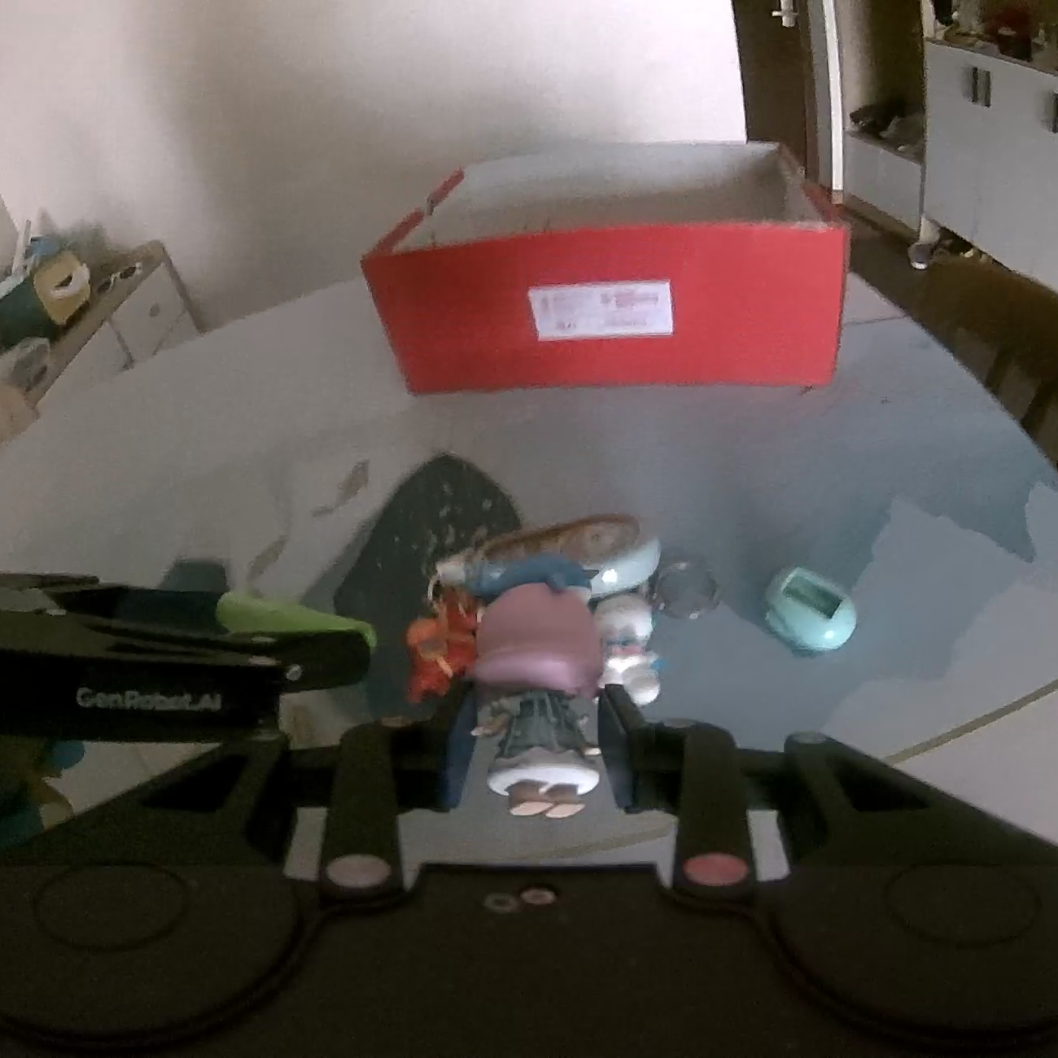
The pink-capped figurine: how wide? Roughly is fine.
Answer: Around 33 mm, I'd say.
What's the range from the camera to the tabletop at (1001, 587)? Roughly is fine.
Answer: The tabletop sits about 216 mm away.
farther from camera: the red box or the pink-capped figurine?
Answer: The red box, by depth.
